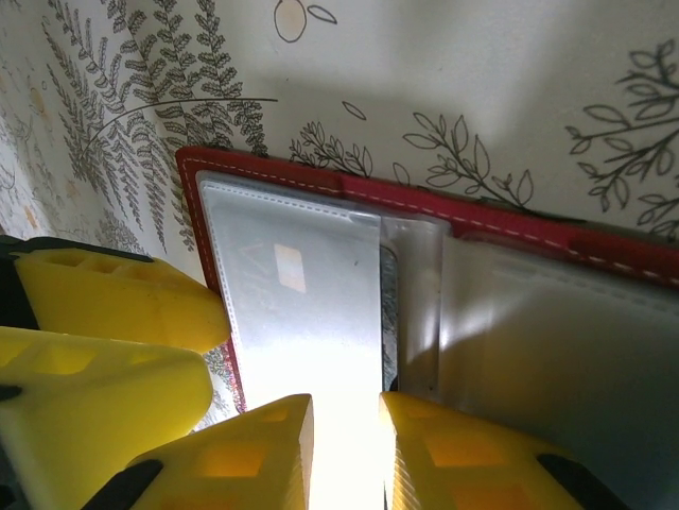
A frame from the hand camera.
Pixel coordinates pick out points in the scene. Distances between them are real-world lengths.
how far the spot at pixel (35,221) from the spot at pixel (416,266)
A rough figure will do.
Answer:
14 in
Please report the distance between the lens and the spot at pixel (35,221). A rough figure will do.
Answer:
12 in
distance camera the spot at pixel (416,266)
A rough figure will do.
Answer:
3 in
